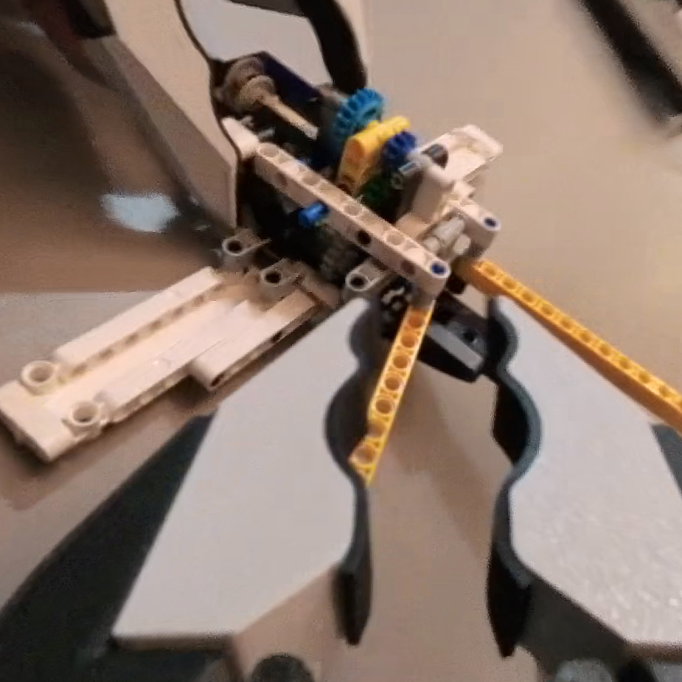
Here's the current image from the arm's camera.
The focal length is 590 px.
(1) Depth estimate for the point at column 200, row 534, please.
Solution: 78 mm.
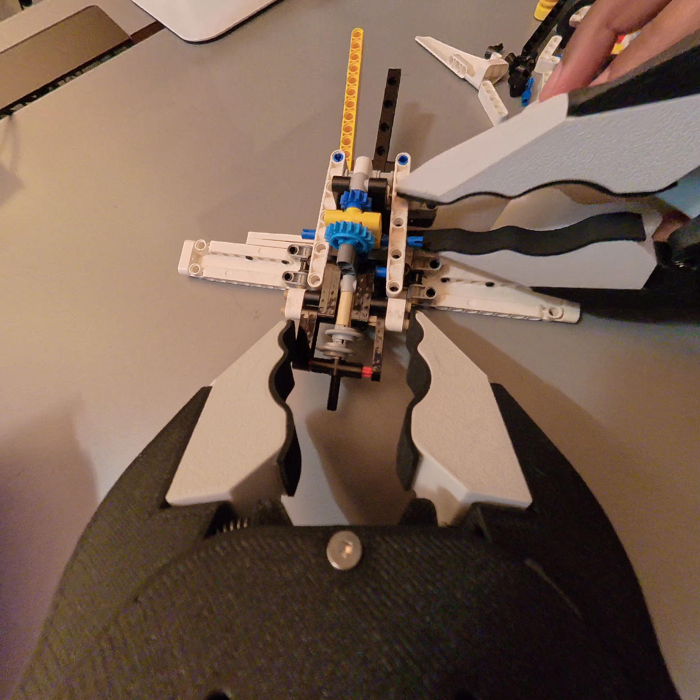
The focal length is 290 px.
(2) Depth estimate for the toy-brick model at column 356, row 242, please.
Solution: 126 mm.
